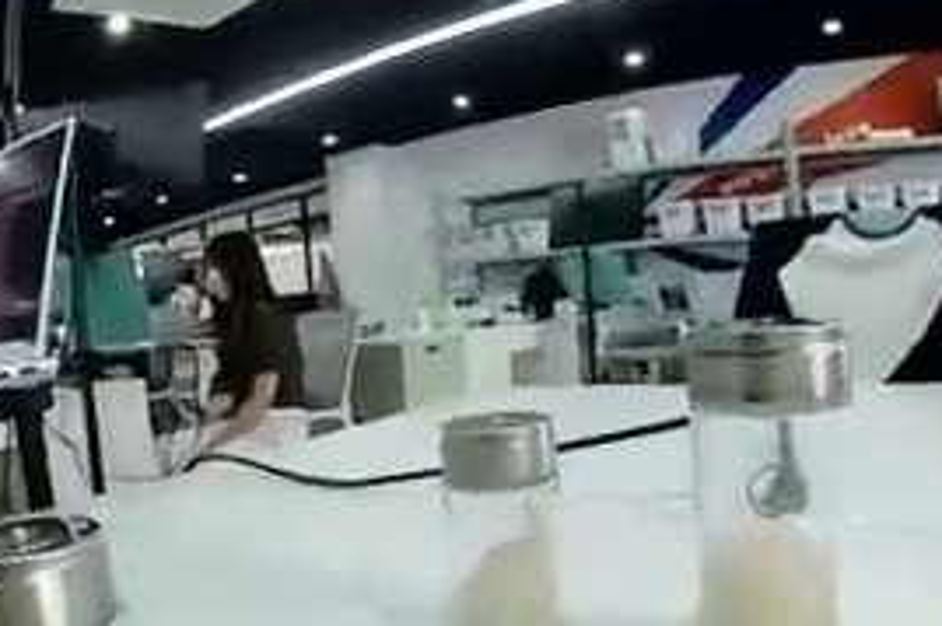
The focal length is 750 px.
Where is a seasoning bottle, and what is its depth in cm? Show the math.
Pixel: (499, 456)
Opposite edges: (450, 534), (552, 531)
Size in pixels = √((552 - 450)² + (534 - 531)²) = 102 px
Real size ≈ 3.9 cm
Distance = focal length × real size / size in pixels = 750 × 3.9 / 102 = 28.7 cm
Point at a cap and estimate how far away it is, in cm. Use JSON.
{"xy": [754, 365], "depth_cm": 20.3}
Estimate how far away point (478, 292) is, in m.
5.90
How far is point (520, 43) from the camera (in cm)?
491.9
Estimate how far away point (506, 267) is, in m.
5.75
